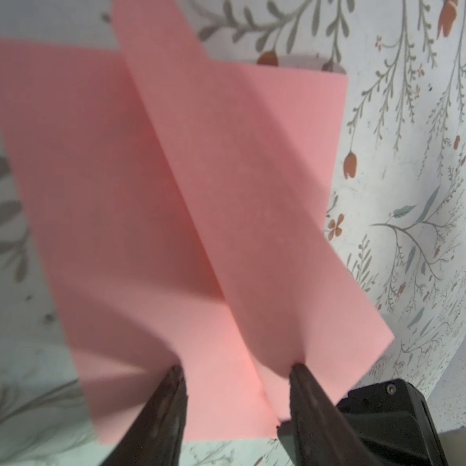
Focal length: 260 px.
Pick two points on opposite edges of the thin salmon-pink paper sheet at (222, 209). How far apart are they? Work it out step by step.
Physical size ≈ 9.5 cm
Edge pixels: (41, 259), (330, 181)
Apparent size = √((330 - 41)² + (259 - 181)²) = 299 px
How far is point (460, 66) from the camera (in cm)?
13.4
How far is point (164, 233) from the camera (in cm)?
7.2
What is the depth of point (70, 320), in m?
0.066
